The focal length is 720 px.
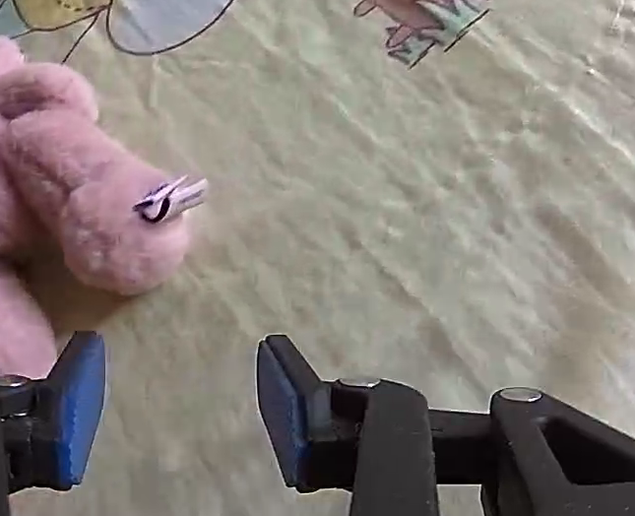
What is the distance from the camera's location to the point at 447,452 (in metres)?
0.099

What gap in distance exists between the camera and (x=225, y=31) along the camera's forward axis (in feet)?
0.883

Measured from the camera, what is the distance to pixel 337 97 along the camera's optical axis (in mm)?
238

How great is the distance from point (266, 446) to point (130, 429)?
0.046 meters

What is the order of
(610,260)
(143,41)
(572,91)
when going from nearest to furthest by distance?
(610,260)
(572,91)
(143,41)

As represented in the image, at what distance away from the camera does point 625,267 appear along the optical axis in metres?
0.182

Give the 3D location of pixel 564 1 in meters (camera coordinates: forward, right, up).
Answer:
(0.220, 0.083, 0.080)

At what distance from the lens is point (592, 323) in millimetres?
179

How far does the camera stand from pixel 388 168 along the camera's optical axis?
220 mm

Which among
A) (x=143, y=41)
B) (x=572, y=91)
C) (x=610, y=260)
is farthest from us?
(x=143, y=41)

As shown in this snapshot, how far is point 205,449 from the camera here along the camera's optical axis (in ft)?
0.668

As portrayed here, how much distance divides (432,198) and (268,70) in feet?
0.272

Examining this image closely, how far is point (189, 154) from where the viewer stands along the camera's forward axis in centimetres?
25.1

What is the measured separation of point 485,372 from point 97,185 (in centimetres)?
12.2

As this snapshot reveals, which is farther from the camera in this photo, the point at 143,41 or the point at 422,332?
the point at 143,41

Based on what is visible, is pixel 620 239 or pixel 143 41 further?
pixel 143 41

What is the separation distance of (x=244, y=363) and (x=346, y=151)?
72 mm

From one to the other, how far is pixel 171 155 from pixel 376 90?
0.076m

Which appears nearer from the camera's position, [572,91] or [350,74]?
[572,91]

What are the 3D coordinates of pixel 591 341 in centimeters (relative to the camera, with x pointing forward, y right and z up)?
(17.8, 7.0, -2.2)

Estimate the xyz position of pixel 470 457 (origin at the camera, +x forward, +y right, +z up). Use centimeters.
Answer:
(9.9, 2.2, -2.8)

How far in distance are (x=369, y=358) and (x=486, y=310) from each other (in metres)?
0.034

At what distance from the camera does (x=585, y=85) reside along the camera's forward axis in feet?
0.678
